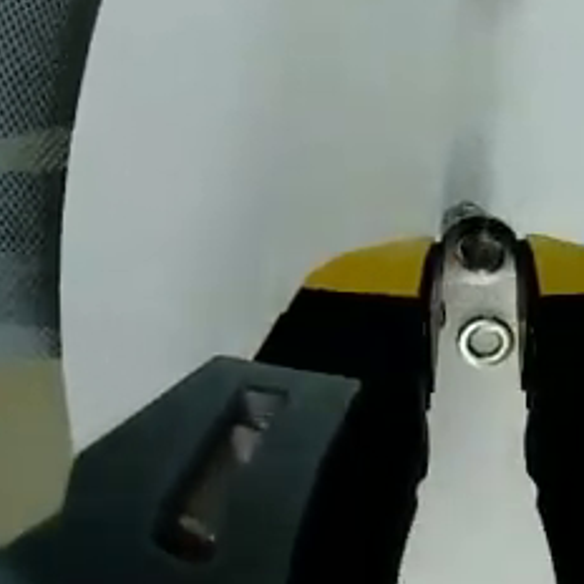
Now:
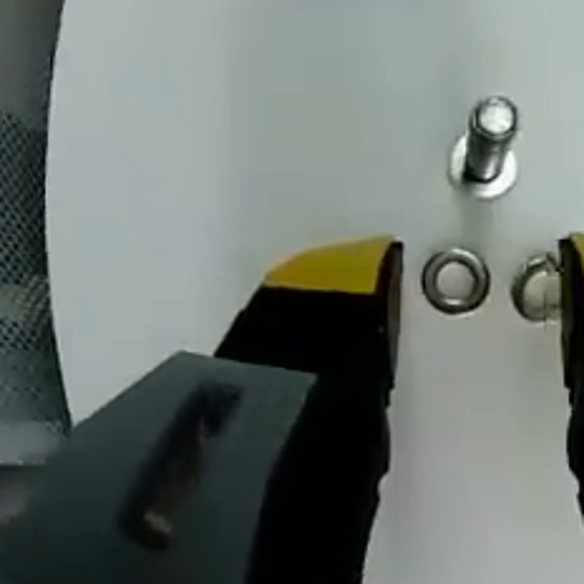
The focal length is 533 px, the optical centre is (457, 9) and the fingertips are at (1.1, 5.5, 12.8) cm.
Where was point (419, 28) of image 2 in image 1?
[451, 96]
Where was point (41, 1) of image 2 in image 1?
out of view
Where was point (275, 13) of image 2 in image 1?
[322, 39]
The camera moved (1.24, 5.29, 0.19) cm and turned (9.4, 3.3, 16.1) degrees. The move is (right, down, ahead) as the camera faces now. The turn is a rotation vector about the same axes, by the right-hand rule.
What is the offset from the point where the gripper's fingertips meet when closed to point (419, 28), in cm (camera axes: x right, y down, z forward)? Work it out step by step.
Match in image 1: (451, 96)
Lens distortion: small
With the camera's turn undone = (451, 96) rotated by (-9.4, -3.3, -16.1) degrees = (458, 191)
Disparity in y = 191 - 28 = 163 px
Pixels from centre = 191 - 9 = 182 px
Depth = (focal length * move down - pixels from centre * move ahead) / disparity = (533 * 5.29 - 182 * 0.19) / 163 = (2819.57 - 34.58) / 163 = 2784.99 / 163 = 17.1 cm
Right of the camera = (x - centre x) * depth / focal length = (419 - 457) * 17.1 / 533 = -1.2 cm
Down from the camera = (y - centre y) * depth / focal length = (28 - 9) * 17.1 / 533 = 0.6 cm
Offset = (right, down, depth) - fingertips = (-1.2, 0.6, 17.1) - (1.1, 5.5, 12.8) = (-2.3, -4.9, 4.3) cm
If I closed now, would that point be between the fingertips? no
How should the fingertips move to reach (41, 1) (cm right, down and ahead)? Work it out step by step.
Match in image 1: out of view, so can't triangulate
Estimated depth: about 20.0 cm
Right of the camera: about -20.2 cm
Down from the camera: about -0.4 cm
Offset = (right, down, depth) - fingertips = (-20.2, -0.4, 20.0) - (1.1, 5.5, 12.8) = (-21.3, -5.9, 7.2) cm
If I closed now, would that point be between the fingertips? no
